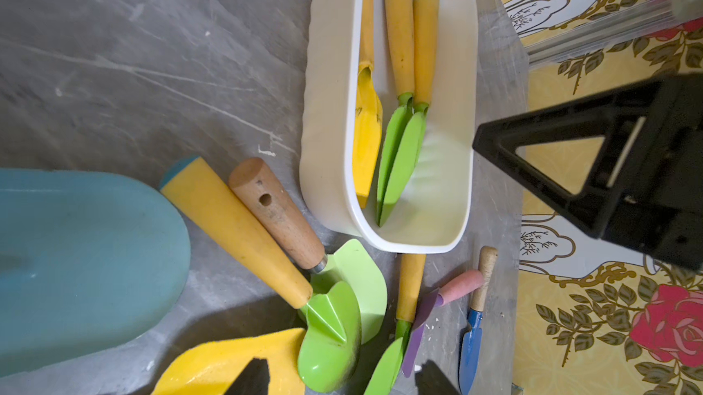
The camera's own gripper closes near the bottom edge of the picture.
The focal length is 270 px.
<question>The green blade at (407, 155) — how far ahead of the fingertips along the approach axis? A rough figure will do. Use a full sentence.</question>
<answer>The fingertips would draw level with the green blade at (407, 155) after a forward move of 0.17 m.</answer>
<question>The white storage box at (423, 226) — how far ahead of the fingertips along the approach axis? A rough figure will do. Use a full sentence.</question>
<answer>The fingertips would draw level with the white storage box after a forward move of 0.17 m.</answer>
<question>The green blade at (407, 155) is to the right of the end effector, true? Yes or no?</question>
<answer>Yes</answer>
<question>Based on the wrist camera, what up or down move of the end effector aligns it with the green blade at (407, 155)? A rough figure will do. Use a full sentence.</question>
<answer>According to the wrist camera, the green blade at (407, 155) sits relative to the claw's center line at 0.03 m up.</answer>
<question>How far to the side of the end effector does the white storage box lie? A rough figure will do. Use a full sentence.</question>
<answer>To be in line with the white storage box, the fingertips should slide 0.08 m to the right.</answer>
